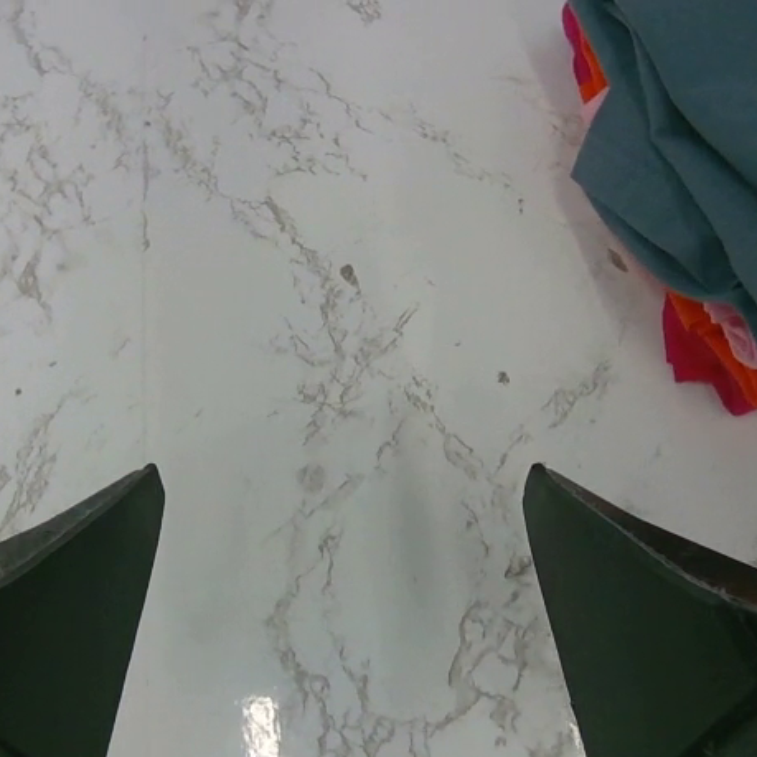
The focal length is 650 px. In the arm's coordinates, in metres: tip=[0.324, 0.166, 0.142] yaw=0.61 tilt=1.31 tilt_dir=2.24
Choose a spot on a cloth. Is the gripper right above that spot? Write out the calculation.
Cloth: at (728, 160)
Where the gripper would land: (411, 578)
Gap right in the image ≈ 0.128 m
Gap up in the image ≈ 0.123 m
Image right, in the arm's axes = (cos(yaw), sin(yaw)) = (cos(0.61), sin(0.61)) = (0.820, 0.573)
Image up, in the arm's axes = (-sin(yaw), cos(yaw)) = (-0.573, 0.820)
Move = gap right × image right + gap up × image up = 0.128 × (0.820, 0.573) + 0.123 × (-0.573, 0.820) = (0.034, 0.174) m
Target = tip + move = (0.324, 0.166) + (0.034, 0.174) = (0.358, 0.340) m
Length of the move = √(0.034² + 0.174²) = 0.177 m
Lined up (within 0.02 m)? 0.177 ≥ 0.02, so no
